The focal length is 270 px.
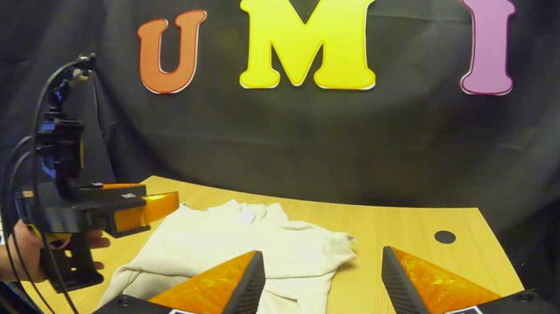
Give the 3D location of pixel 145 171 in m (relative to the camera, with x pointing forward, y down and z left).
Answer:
(0.980, 0.073, 0.560)

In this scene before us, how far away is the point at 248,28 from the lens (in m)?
0.644

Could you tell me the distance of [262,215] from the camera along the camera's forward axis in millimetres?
676

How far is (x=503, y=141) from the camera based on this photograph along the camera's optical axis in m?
0.523

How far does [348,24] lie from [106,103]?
1.001 meters

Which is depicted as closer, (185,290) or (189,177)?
(185,290)

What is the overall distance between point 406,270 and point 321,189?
0.646 metres

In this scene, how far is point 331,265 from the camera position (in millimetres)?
474

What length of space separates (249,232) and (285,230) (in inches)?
3.48

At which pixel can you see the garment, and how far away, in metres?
(225,242), 0.566 metres

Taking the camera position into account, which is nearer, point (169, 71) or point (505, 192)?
point (505, 192)

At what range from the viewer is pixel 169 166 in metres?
0.916

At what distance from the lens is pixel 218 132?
2.590 ft

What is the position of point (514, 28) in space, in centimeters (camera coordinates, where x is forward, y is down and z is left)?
(39.3, -38.8, -60.3)

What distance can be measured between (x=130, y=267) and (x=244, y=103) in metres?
0.568

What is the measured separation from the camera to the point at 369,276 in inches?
17.75

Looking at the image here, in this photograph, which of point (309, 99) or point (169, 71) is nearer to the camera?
point (309, 99)

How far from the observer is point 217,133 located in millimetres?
793
